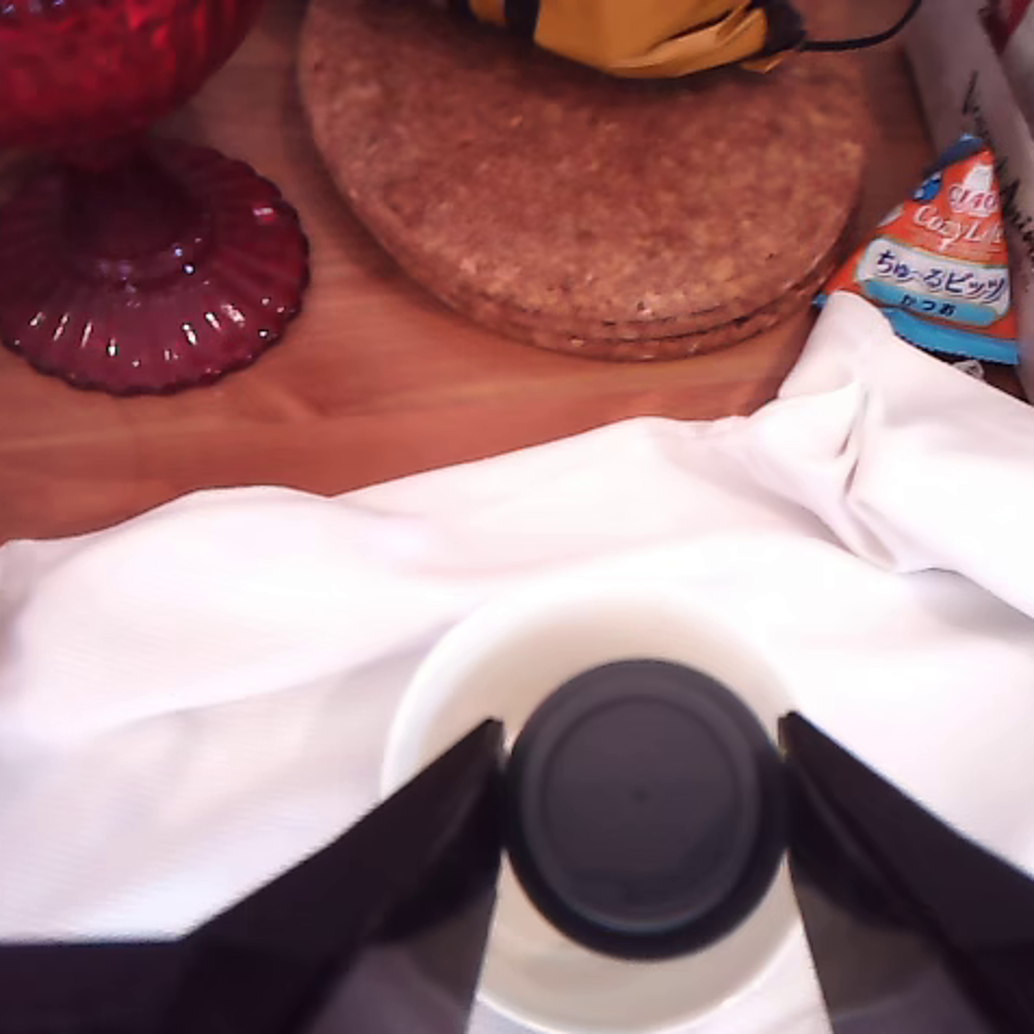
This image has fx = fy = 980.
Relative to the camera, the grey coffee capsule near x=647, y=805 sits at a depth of 11 cm.
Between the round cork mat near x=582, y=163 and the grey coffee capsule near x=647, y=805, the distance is 25 cm.
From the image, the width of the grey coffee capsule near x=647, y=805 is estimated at 3 cm.
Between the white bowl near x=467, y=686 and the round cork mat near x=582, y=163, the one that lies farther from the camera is the round cork mat.
